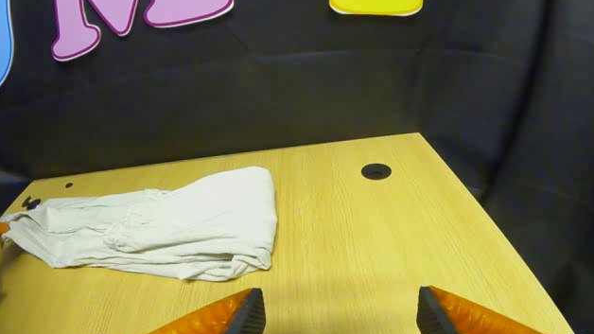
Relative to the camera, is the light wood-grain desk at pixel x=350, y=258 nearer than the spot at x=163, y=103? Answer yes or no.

Yes.

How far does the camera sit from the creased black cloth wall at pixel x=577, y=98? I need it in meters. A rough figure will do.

Around 0.38 metres.

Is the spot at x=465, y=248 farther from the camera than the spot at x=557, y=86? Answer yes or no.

No.

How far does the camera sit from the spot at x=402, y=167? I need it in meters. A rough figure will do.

Around 0.54 metres.

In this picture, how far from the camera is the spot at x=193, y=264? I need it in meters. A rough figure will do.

Around 0.39 metres.

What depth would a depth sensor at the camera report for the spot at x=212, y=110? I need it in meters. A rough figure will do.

Around 0.56 metres.

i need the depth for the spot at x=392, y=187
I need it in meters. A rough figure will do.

Around 0.49 metres.

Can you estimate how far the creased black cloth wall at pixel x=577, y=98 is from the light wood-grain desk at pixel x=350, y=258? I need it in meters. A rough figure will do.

Around 0.55 metres.

